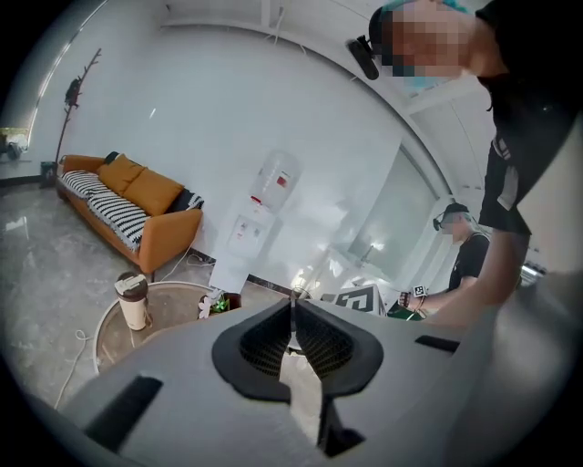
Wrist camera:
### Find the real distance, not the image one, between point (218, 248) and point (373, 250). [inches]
79.6

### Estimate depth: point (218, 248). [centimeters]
137.9

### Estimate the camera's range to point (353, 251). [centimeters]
174.1

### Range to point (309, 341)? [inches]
3.2

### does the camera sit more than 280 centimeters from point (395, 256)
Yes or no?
no

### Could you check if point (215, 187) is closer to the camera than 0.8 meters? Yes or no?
no

